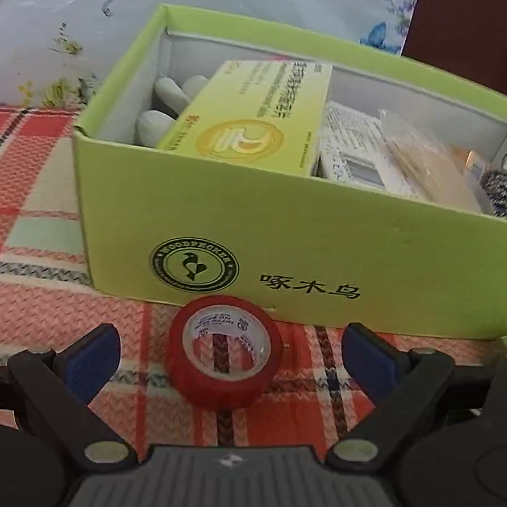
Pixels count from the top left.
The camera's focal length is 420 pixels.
Vertical direction in the photo, the green box at (x=174, y=227) to the red tape roll: down.
With the camera unmoved, the horizontal direction the green box at (x=174, y=227) must move in to be centred is right.
